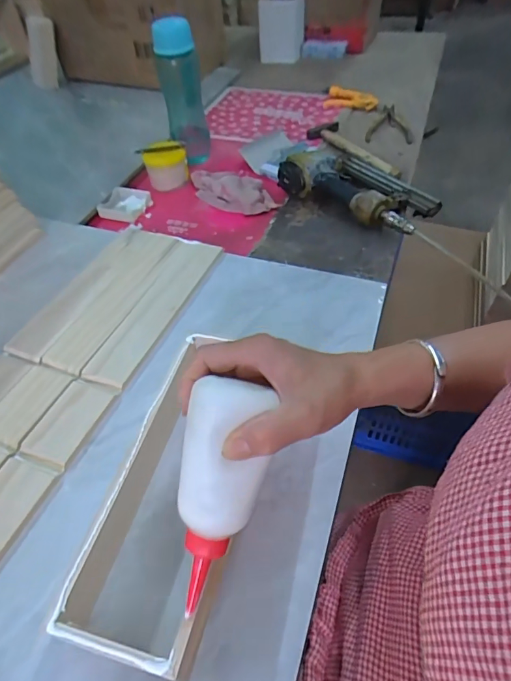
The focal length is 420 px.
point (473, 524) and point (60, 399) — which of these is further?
point (60, 399)

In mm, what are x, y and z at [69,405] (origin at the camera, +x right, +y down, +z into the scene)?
(-205, 72, 458)

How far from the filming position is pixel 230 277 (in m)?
0.58

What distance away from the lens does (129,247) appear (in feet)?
2.07

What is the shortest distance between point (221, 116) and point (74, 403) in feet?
2.70

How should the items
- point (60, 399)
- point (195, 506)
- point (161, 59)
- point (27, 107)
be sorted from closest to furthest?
point (195, 506), point (60, 399), point (161, 59), point (27, 107)

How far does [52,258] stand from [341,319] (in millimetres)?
434

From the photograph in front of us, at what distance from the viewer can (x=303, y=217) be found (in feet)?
2.31

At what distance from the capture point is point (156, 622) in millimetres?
316

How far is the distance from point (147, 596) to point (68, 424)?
7.70 inches

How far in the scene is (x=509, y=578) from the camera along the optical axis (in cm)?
14.6

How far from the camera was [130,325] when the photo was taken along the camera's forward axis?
1.739 ft

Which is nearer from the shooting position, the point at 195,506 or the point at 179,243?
the point at 195,506

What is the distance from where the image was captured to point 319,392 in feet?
0.89

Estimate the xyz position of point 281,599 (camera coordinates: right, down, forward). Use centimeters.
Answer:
(2.1, 20.9, 33.4)

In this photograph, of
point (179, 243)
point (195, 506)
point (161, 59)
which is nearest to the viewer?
point (195, 506)

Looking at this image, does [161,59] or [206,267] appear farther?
[161,59]

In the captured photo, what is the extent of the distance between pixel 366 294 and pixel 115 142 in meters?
0.65

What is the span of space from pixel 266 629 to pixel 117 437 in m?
0.23

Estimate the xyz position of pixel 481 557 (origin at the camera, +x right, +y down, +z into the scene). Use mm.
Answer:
(88, 84, 161)

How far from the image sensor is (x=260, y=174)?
801 millimetres

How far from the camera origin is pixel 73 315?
541 millimetres

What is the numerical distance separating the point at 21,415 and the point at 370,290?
45.2 centimetres
